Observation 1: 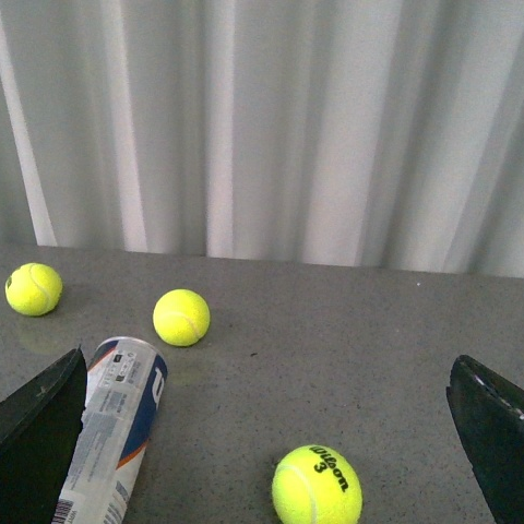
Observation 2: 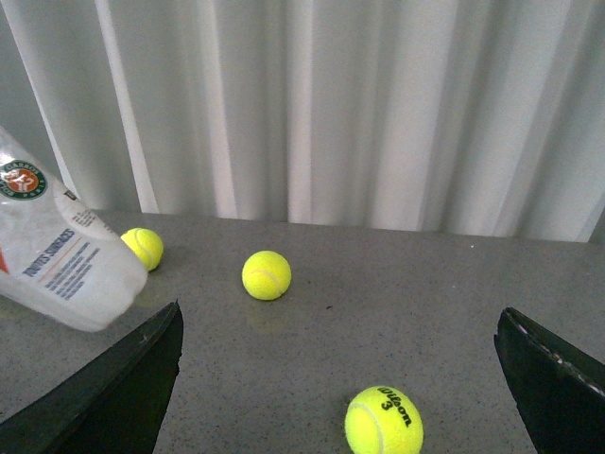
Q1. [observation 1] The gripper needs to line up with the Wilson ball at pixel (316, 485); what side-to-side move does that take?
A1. 5.4 centimeters right.

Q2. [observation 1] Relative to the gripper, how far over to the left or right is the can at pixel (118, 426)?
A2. 9.1 centimeters left.

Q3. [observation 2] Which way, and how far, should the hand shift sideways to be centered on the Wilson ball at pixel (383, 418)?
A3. 5.6 centimeters right.

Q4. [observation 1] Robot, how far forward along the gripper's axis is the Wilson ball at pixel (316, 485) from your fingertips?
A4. 10.7 centimeters.

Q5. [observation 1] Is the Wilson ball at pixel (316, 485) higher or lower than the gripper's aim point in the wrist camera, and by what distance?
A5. 20.9 centimeters down.

